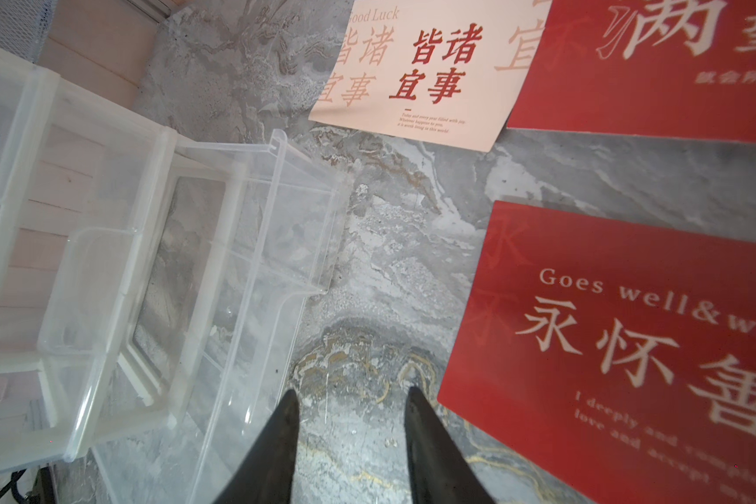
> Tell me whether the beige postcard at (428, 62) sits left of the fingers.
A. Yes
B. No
B.
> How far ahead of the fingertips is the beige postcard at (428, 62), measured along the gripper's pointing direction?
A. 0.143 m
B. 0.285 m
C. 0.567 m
A.
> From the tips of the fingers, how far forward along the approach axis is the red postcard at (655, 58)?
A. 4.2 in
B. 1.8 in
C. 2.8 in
C.
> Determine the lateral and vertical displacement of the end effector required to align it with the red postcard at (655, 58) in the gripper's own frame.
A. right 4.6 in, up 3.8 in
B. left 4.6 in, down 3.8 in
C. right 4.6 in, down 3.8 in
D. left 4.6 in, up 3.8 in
A.
